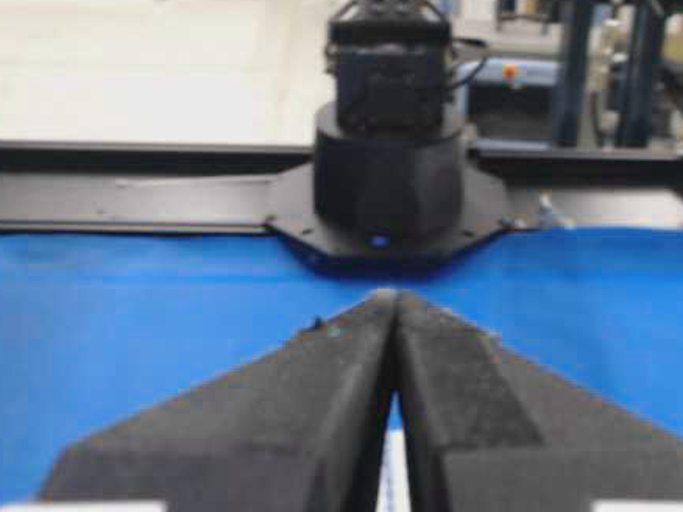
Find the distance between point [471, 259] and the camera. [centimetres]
78.4 centimetres

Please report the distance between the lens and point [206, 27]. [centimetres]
367.3 centimetres

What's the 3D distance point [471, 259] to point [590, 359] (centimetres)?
15.1 centimetres

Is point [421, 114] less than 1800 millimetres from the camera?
yes

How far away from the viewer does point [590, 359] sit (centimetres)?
66.6 centimetres

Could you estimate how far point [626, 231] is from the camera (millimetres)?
793 millimetres

